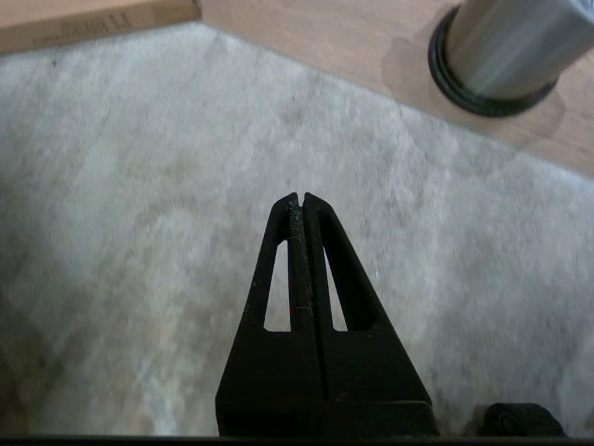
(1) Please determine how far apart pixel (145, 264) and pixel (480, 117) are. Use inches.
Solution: 26.0 inches.
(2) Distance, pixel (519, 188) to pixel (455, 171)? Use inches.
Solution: 4.5 inches.
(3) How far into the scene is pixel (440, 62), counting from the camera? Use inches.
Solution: 29.9 inches.
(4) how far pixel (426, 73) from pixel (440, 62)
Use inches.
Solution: 1.2 inches.
